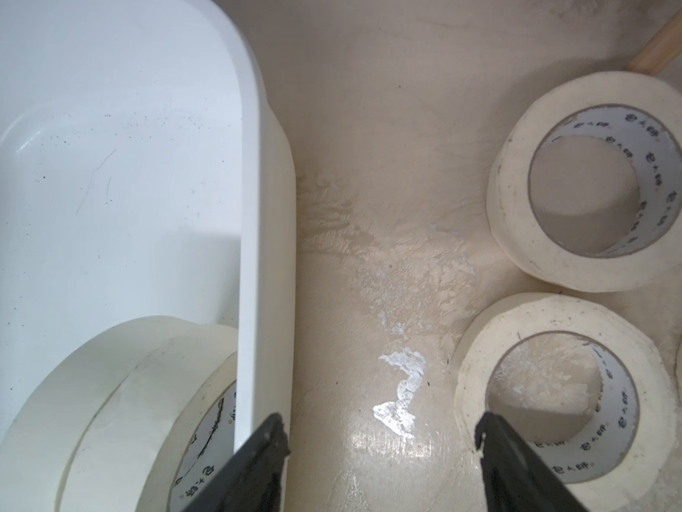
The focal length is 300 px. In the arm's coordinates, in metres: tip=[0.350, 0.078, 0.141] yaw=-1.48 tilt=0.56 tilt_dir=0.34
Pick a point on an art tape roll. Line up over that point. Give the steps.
Art tape roll: pixel (626, 108)
Spot straight below the gripper: (413, 352)
Error right in the image ≈ 0.123 m
Error up in the image ≈ 0.137 m
Image right, in the arm's axes = (cos(yaw), sin(yaw)) = (cos(-1.48), sin(-1.48)) = (0.091, -0.996)
Image up, in the arm's axes = (-sin(yaw), cos(yaw)) = (0.996, 0.091)
Move = error right * image right + error up * image up = 0.123 * (0.091, -0.996) + 0.137 * (0.996, 0.091) = (0.148, -0.110) m
New position = tip + move = (0.350, 0.078) + (0.148, -0.110) = (0.498, -0.032) m
Length of the move = sqrt(0.148^2 + (-0.110)^2) = 0.184 m
Lined up before moving (within 0.02 m)? 0.184 >= 0.02, so no
